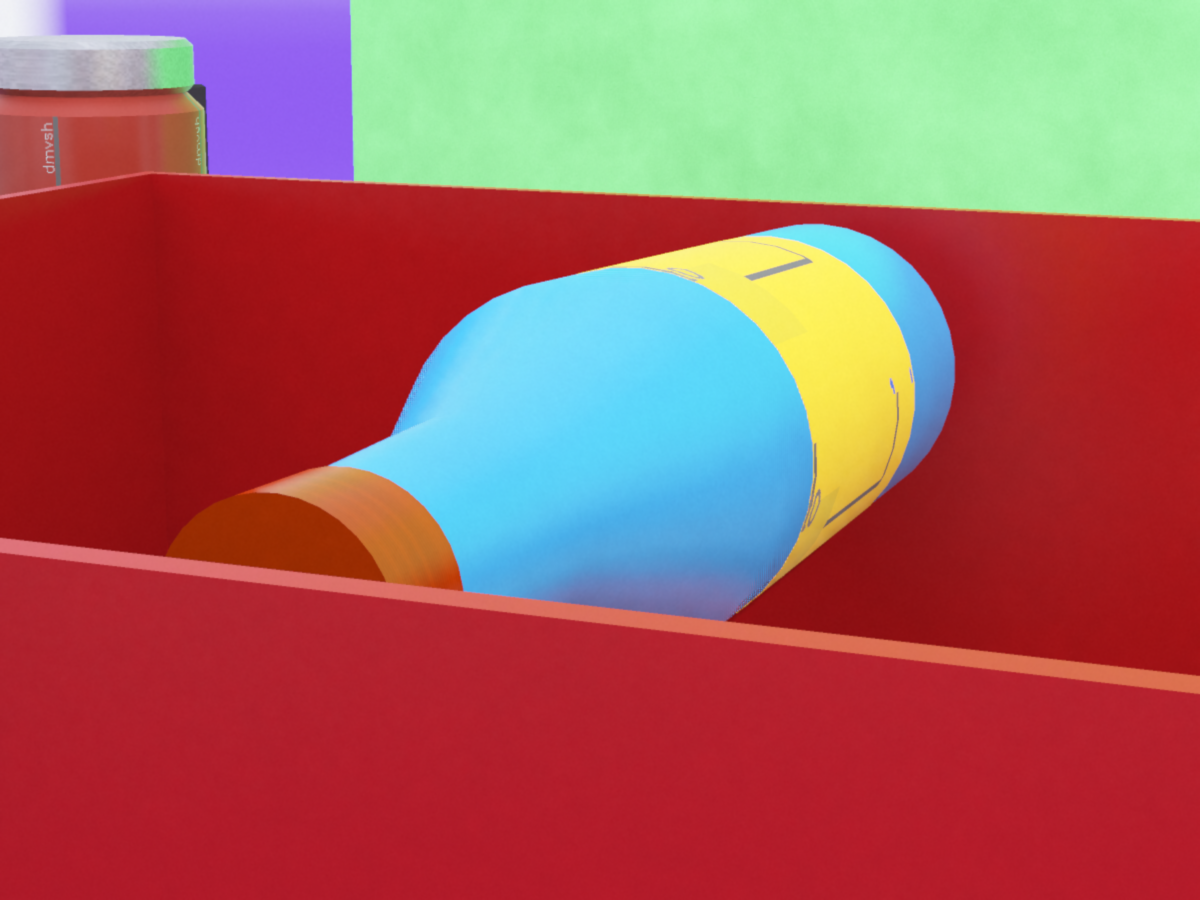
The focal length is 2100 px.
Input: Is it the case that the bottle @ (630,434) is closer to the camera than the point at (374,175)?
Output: Yes
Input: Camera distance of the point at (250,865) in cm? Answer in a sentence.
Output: It's 18.2 centimetres away.
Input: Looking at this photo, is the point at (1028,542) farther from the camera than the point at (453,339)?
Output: Yes
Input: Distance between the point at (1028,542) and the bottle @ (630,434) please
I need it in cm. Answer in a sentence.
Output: That's roughly 19.7 centimetres.
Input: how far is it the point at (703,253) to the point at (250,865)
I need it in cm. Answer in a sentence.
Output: I'd say 19.5 centimetres.
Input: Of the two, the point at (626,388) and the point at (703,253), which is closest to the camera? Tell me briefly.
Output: The point at (626,388), by the look of it.
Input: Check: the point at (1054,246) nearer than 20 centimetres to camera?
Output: No
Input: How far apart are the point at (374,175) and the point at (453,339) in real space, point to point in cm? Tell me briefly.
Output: Somewhere around 83.6 centimetres.
